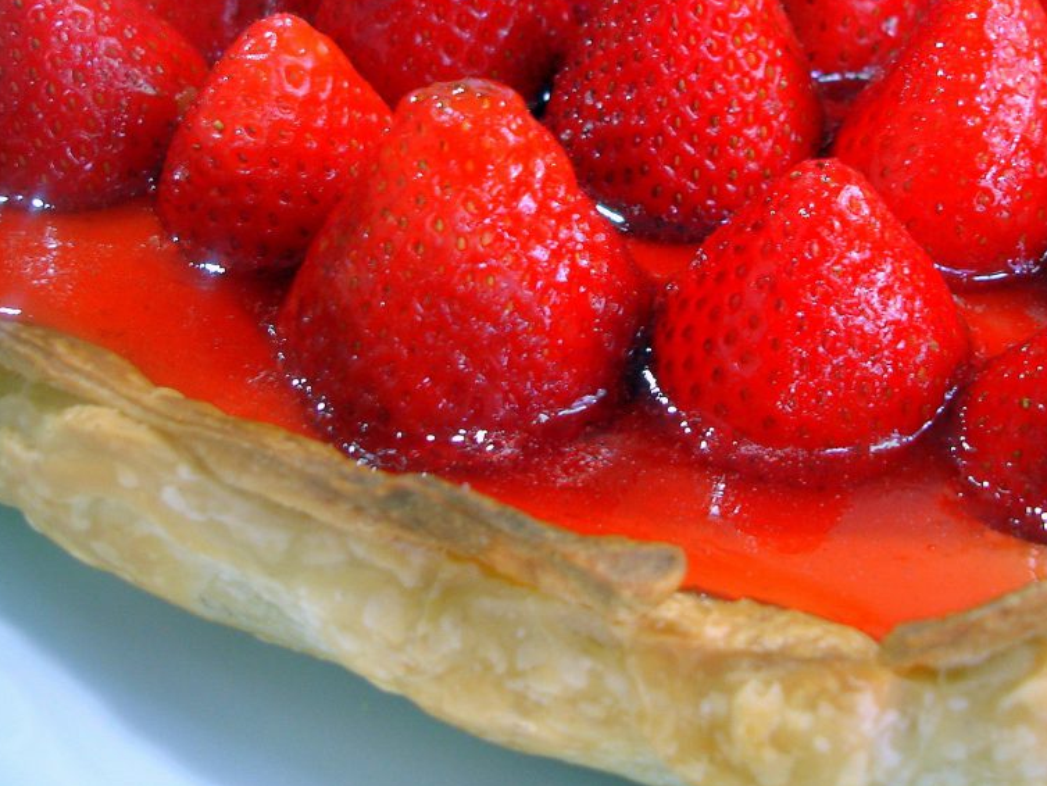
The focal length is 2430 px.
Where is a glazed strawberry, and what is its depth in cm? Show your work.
Location: (461, 292)
Opposite edges: (415, 465), (511, 92)
Span in the image = √((511 − 415)² + (465 − 92)²) = 385 px
True span ≈ 3.7 cm
Depth = focal length × true span / span in the image = 2430 × 3.7 / 385 = 23.4 cm
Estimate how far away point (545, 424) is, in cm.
23.6
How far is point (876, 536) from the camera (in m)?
0.228
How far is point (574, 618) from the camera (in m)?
0.219
